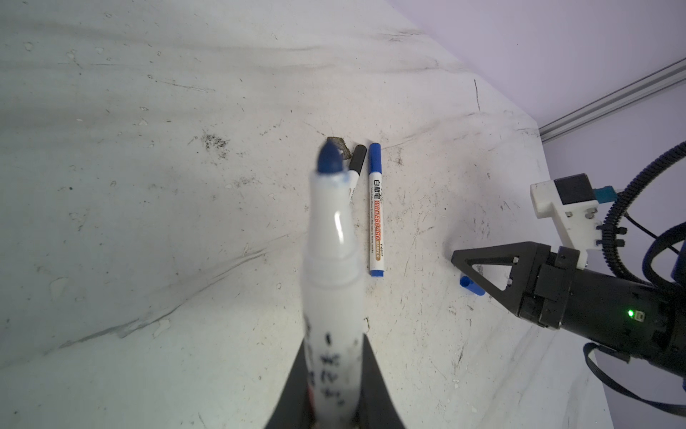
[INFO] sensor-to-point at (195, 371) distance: 15.4 centimetres.
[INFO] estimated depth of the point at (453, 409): 25.2 centimetres.
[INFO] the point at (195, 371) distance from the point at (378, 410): 14.9 centimetres.
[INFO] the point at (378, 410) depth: 5.5 centimetres.
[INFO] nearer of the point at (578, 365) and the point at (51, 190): The point at (51, 190).
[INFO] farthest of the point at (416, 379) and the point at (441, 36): The point at (441, 36).
